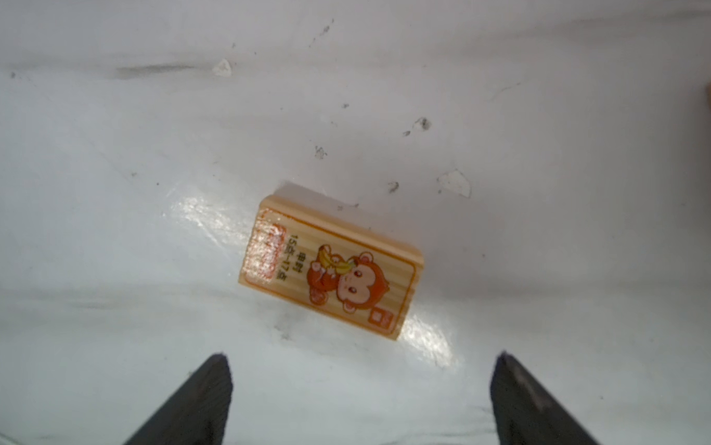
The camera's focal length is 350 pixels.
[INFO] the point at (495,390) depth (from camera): 10.1 cm
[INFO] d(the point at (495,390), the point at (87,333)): 15.5 cm
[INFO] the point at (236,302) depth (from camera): 14.4 cm
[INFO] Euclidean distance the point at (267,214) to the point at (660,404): 16.8 cm
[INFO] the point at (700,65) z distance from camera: 11.6 cm
